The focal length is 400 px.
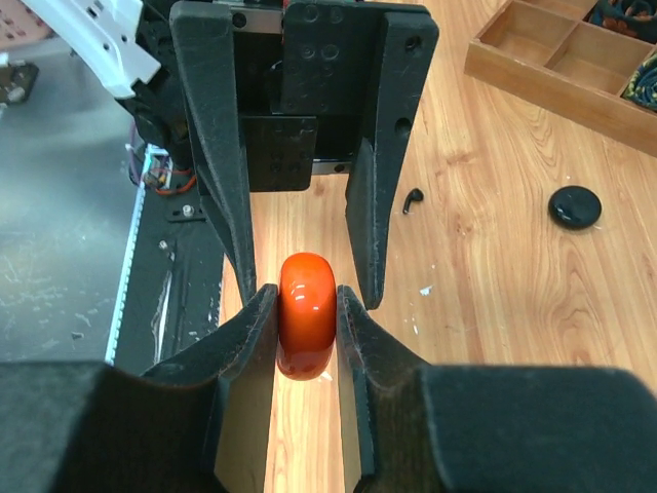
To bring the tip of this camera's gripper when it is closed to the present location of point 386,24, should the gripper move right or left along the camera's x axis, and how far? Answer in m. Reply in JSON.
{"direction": "right", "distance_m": 0.030}

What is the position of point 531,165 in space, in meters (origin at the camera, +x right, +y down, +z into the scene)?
(0.235, -0.089, 0.453)

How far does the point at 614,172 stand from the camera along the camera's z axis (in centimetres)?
43.4

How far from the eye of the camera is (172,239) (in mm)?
487

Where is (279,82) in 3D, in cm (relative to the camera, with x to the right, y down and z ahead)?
(-2.1, -7.3, 17.9)

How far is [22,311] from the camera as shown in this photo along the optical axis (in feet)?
1.57

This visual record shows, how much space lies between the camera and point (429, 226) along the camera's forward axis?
0.44 meters

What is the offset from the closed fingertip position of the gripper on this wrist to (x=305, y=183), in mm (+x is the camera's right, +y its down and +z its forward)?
(-5, -53, 73)

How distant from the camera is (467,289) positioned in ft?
1.34

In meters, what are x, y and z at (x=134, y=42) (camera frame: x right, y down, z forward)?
(-0.177, -0.187, 0.367)

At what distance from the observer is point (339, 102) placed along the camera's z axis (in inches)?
7.27

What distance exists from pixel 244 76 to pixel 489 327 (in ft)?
1.09

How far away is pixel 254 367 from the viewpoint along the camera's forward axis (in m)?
0.09

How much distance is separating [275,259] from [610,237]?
35.5cm

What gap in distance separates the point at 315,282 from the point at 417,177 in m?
0.36

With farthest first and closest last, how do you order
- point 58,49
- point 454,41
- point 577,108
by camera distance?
point 58,49 > point 454,41 > point 577,108

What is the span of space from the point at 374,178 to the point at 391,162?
1.0 centimetres

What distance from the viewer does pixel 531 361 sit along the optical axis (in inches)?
14.69

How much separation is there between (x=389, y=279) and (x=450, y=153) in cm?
17.4

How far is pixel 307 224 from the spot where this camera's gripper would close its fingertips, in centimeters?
32.4

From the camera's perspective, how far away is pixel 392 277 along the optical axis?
42.7cm

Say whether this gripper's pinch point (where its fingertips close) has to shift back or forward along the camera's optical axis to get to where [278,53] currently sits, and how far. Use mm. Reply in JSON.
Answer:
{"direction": "forward", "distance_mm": 23}

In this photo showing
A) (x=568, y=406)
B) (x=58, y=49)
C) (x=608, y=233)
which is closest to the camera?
(x=568, y=406)

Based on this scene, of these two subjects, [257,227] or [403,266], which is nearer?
[403,266]

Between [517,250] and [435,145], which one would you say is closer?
[517,250]

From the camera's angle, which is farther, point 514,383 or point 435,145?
point 435,145

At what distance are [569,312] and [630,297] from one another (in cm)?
6.0
